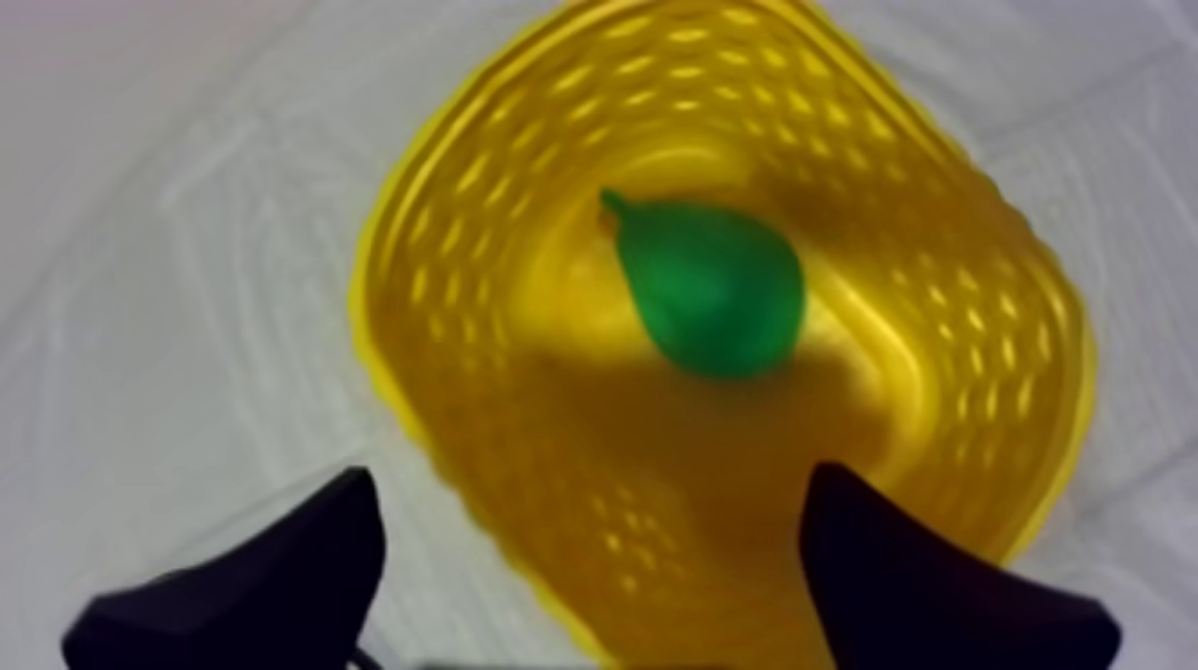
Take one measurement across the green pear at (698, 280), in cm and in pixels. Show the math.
Actual size ≈ 6.9 cm
Edge pixels: (685, 369), (710, 205)
Size in pixels = √((710 - 685)² + (369 - 205)²) = 166 px
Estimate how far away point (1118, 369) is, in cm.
26.4
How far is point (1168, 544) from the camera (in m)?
0.252
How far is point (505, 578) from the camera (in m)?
0.308
